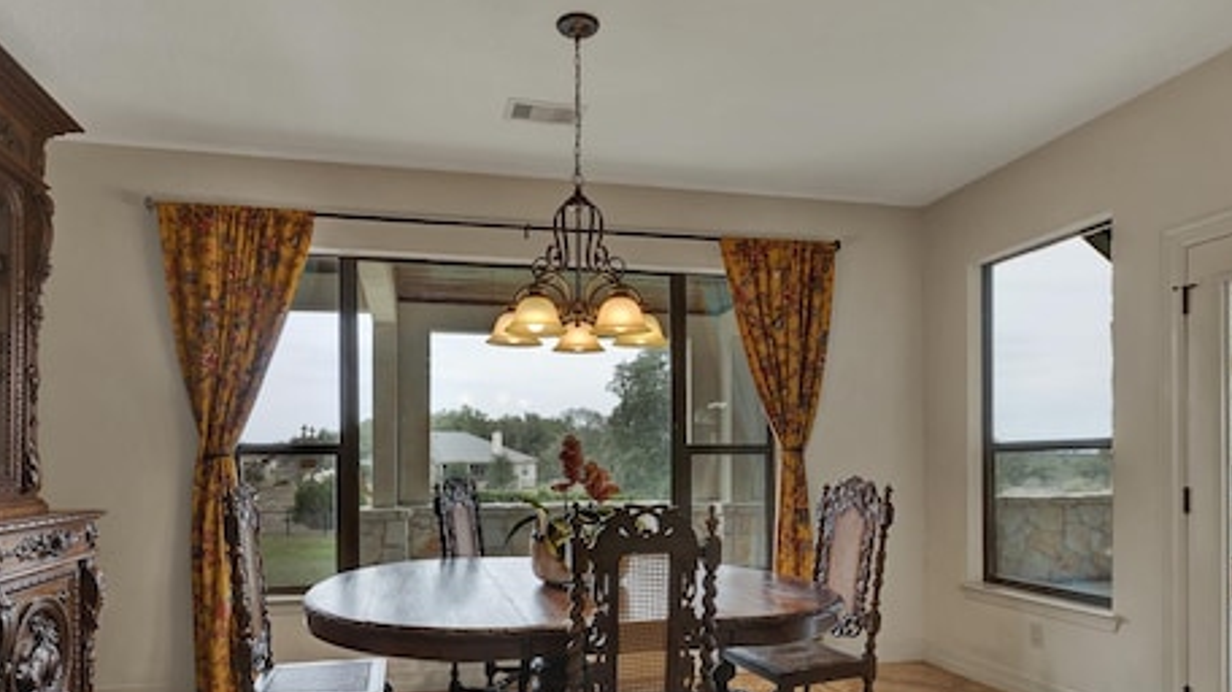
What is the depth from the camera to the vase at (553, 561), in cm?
281.5
